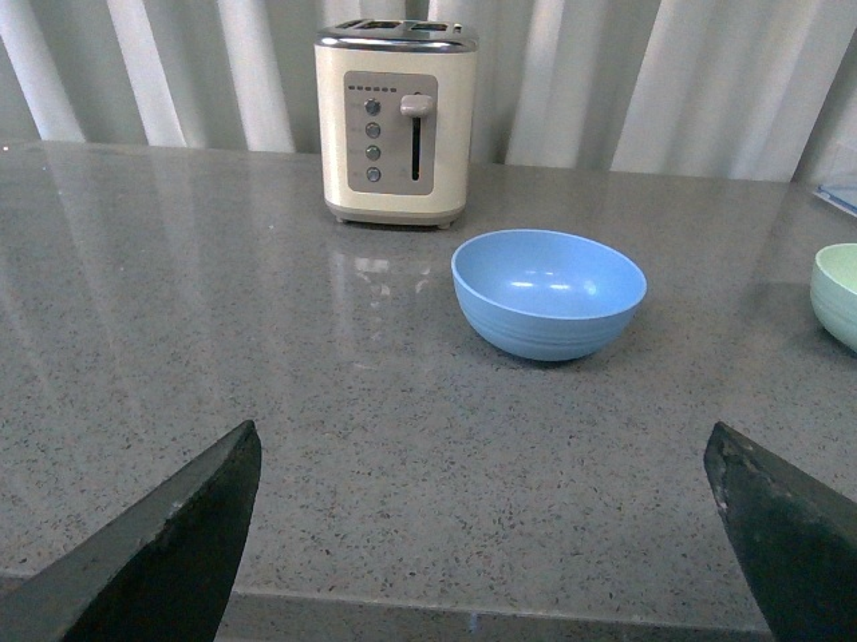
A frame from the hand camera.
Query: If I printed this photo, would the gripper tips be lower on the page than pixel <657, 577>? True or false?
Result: false
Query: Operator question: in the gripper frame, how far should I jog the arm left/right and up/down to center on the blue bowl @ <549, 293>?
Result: right 9.1 centimeters, down 12.4 centimeters
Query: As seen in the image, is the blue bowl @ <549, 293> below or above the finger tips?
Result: above
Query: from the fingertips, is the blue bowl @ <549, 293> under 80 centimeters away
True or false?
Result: true
